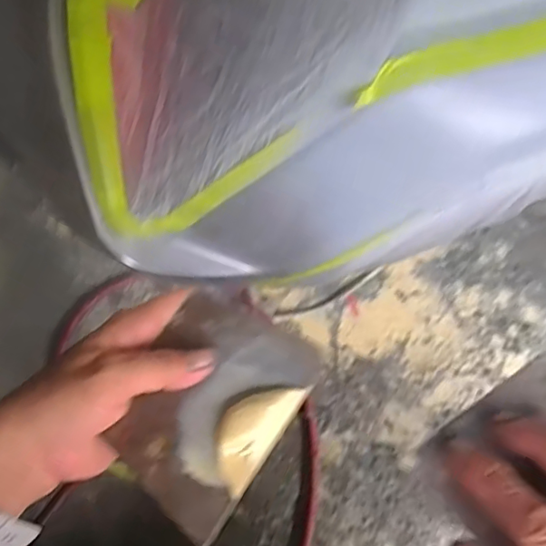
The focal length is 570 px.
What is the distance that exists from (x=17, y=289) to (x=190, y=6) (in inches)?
30.38

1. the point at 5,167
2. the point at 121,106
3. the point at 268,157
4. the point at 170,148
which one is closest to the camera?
the point at 121,106

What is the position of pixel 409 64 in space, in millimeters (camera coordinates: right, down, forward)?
(64, -101, 287)

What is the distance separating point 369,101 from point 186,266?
15.4cm

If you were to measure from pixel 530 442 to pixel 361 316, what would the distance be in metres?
0.652

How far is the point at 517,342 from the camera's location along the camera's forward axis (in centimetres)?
95.6

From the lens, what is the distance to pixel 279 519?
0.782 meters

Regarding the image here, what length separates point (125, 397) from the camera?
0.301 metres

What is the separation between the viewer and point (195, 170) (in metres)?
0.307

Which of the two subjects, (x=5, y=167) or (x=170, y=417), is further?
(x=5, y=167)

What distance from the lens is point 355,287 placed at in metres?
0.951

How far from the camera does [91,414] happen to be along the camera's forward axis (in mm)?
293

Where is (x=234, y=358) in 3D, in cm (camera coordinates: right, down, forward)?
(-2.4, 4.9, 33.0)

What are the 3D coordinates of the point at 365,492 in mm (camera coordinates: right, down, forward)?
(123, 304, 821)

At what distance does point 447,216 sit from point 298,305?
0.562 meters

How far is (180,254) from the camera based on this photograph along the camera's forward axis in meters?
0.367

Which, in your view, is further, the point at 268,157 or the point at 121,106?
the point at 268,157

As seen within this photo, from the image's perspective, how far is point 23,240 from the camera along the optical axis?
86.2cm

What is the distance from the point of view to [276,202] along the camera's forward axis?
0.342 meters

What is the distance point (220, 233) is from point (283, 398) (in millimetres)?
108

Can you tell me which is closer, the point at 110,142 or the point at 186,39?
the point at 186,39

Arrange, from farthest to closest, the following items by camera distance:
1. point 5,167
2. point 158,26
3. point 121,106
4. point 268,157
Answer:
point 5,167 → point 268,157 → point 121,106 → point 158,26

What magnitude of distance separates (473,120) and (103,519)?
661mm
